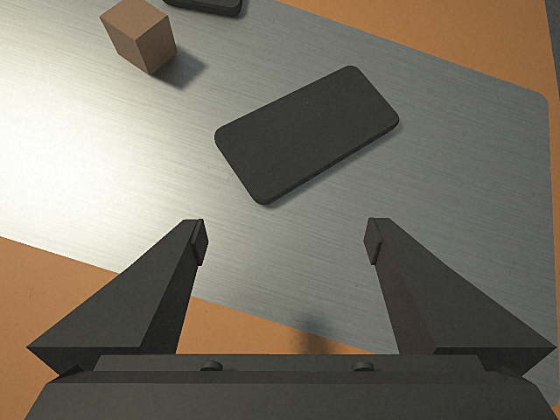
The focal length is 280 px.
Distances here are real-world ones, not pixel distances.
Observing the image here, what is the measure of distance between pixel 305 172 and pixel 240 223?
6.1 cm

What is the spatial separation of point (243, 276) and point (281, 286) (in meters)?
0.026

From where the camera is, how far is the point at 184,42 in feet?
0.790

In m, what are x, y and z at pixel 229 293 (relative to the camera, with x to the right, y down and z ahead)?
(-0.033, 0.055, 0.184)

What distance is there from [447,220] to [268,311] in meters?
0.157

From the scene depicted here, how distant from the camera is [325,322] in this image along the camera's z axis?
186 millimetres

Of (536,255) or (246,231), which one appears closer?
(246,231)

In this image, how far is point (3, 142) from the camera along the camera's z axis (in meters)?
0.194

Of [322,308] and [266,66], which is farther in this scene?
[266,66]

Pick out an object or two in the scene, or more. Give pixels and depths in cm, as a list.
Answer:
- phone [304, 133]: 21.9 cm
- cube [140, 34]: 19.7 cm

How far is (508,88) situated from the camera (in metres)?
0.275

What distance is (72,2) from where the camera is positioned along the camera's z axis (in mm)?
238

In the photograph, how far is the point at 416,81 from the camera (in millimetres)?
262

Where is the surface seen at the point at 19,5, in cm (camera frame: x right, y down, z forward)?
(-21.4, -16.8, 23.0)

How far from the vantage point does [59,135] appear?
7.92 inches

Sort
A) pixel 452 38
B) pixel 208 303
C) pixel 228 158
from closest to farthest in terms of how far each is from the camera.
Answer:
pixel 208 303, pixel 228 158, pixel 452 38

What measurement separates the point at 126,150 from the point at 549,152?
363mm

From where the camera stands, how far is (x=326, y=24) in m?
0.270
